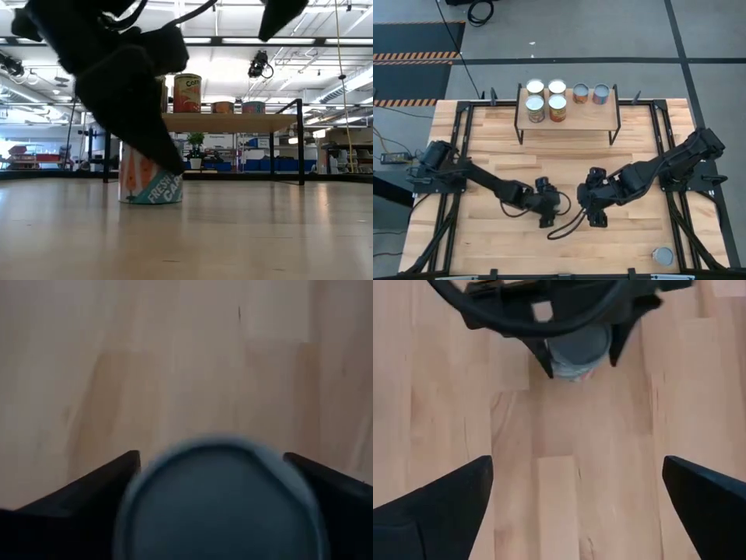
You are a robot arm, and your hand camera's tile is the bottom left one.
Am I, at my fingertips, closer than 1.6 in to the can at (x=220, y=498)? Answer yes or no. yes
